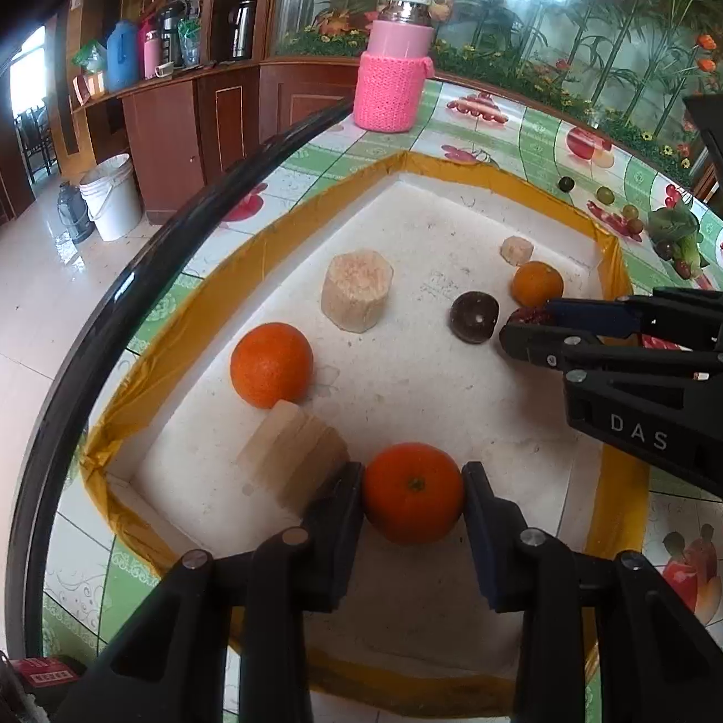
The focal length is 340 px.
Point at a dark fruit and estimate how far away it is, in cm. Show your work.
Pixel: (471, 320)
Opposite edges: (450, 310), (495, 323)
Apparent span = √((495 − 450)² + (323 − 310)²) = 47 px
Real span ≈ 2.4 cm
Distance = focal length × real span ÷ apparent span = 340 × 2.4 ÷ 47 = 17.4 cm
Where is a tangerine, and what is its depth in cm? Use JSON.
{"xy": [270, 367], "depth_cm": 11.8}
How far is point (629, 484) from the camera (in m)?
0.109
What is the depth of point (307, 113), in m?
0.921
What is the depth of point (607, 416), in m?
0.087
